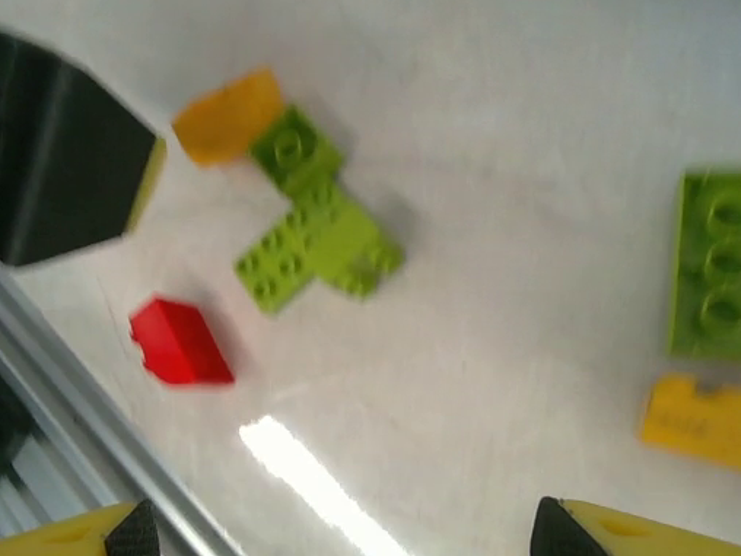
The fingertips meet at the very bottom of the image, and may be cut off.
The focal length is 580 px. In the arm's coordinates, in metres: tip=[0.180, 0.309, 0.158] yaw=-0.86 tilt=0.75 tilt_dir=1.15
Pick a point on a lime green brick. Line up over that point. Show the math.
Lime green brick: pixel (735, 218)
Where the gripper would land: (481, 473)
Gap right in the picture ~ 0.092 m
Gap up in the picture ~ 0.083 m
Picture right, in the arm's axes = (cos(yaw), sin(yaw)) = (cos(-0.86), sin(-0.86)) = (0.652, -0.758)
Picture up, in the arm's axes = (-sin(yaw), cos(yaw)) = (0.758, 0.652)
Move = gap right * picture right + gap up * picture up = 0.092 * (0.652, -0.758) + 0.083 * (0.758, 0.652) = (0.123, -0.016) m
Target = tip + move = (0.180, 0.309) + (0.123, -0.016) = (0.303, 0.293) m
Length of the move = sqrt(0.123**2 + (-0.016)**2) = 0.124 m
Lined up already (within 0.02 m)? 0.124 >= 0.02, so no
